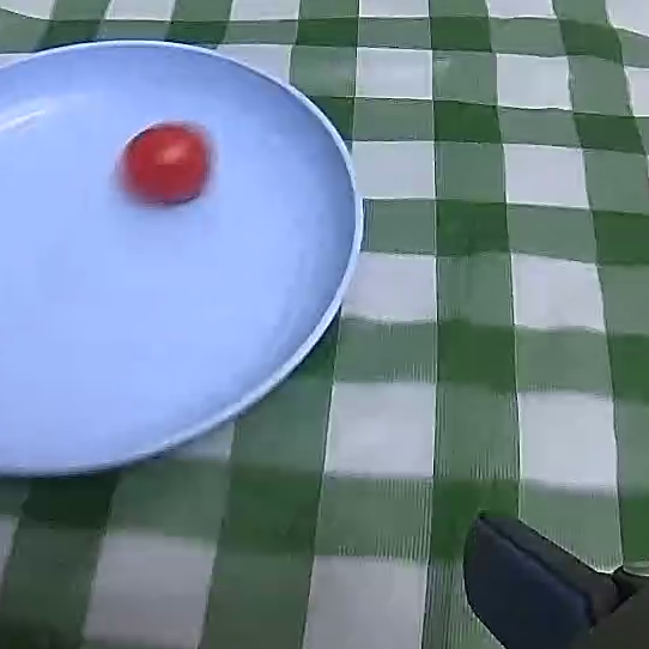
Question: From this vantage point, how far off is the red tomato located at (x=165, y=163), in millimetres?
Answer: Somewhere near 316 mm.

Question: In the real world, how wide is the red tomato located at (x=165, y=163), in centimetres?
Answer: My estimate is 3.1 cm.

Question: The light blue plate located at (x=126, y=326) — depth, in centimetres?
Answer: I'd say 29.7 cm.

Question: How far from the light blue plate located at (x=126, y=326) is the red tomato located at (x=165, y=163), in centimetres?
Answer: Estimated: 6.2 cm.

